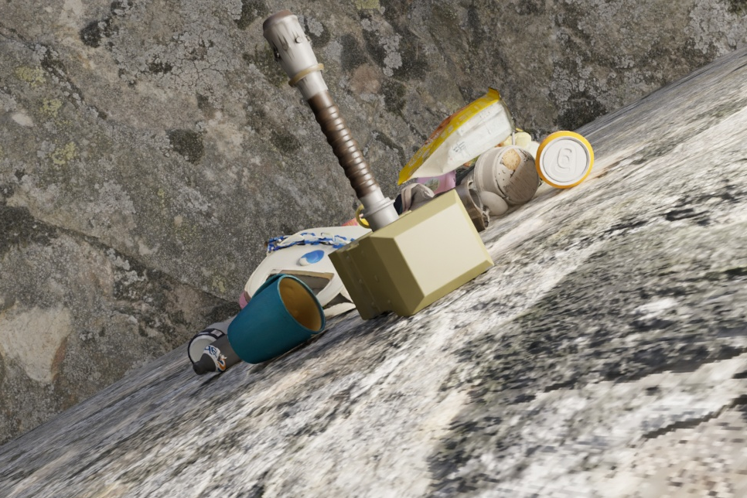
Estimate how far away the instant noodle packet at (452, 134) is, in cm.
124.9
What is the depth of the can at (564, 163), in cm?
103.9
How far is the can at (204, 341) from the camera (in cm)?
122.7
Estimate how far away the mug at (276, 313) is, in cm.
89.7
